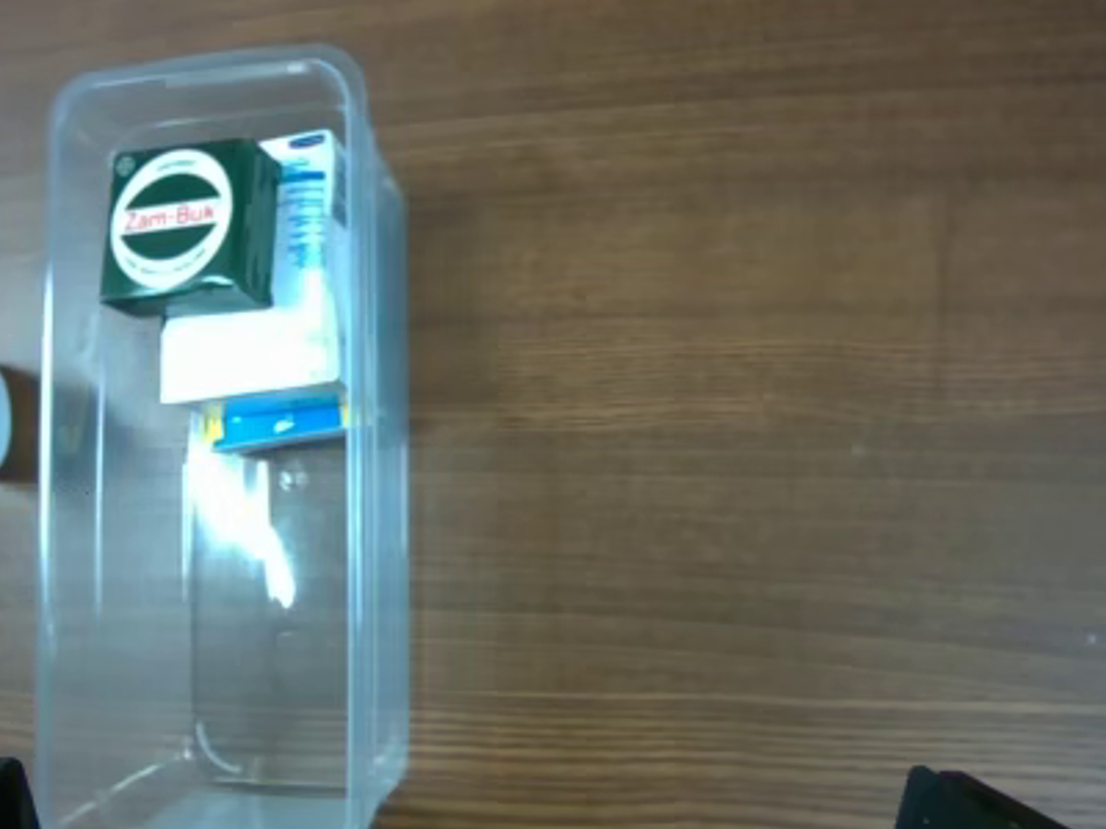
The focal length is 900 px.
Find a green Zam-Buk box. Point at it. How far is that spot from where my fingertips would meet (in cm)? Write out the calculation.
Where the fingertips would meet: pixel (487, 807), depth ~ 9.5 cm
Green Zam-Buk box: pixel (194, 192), depth ~ 34.3 cm
Ahead = object depth - fingertip depth = 34.3 - 9.5 = 24.8 cm
Right of the fingertips ~ -11.3 cm
Down from the fingertips ~ -14.5 cm
Total distance = sqrt(ahead**2 + right**2 + down**2) = sqrt(24.8**2 + (-11.3)**2 + (-14.5)**2) = 30.9 cm
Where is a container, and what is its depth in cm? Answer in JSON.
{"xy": [225, 706], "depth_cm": 43.3}
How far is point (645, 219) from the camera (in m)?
0.41
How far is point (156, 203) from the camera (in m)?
0.35
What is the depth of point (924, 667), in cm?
37.8
